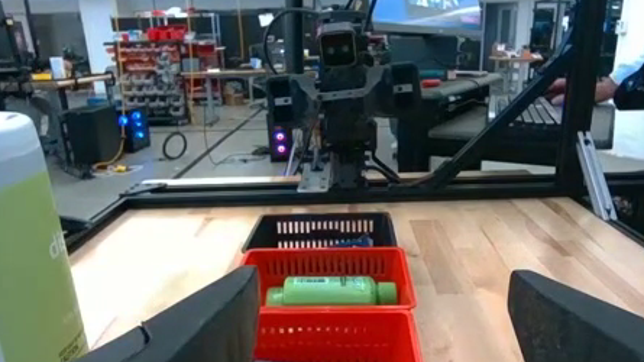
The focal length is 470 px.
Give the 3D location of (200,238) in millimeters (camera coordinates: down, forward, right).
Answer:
(61, 500, -128)

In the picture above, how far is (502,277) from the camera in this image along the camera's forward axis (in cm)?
40.5

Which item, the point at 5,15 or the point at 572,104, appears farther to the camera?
the point at 5,15

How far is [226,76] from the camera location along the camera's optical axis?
3.67 m

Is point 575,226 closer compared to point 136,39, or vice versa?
point 575,226

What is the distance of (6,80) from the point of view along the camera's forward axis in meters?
3.38

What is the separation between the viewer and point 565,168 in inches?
26.70

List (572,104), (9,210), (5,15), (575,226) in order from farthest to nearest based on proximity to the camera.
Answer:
(5,15), (572,104), (575,226), (9,210)

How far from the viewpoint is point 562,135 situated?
701 millimetres

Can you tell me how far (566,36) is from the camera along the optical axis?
683mm

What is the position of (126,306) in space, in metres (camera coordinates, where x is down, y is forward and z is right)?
(0.104, 0.390, -0.162)

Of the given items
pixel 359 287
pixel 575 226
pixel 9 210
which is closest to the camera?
pixel 9 210

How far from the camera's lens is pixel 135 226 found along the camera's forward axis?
1.748ft

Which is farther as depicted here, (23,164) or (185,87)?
(185,87)

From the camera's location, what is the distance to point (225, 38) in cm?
371.6

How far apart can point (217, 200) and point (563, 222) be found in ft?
1.35

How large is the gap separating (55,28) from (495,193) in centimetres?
393.7

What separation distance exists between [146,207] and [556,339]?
1.891ft

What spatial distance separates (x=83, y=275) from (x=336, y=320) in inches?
10.33

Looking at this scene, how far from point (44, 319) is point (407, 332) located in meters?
0.21

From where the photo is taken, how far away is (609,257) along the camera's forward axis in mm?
427

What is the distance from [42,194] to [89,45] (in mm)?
3940

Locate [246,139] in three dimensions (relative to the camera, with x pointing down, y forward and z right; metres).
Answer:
(-0.307, 3.594, -0.563)
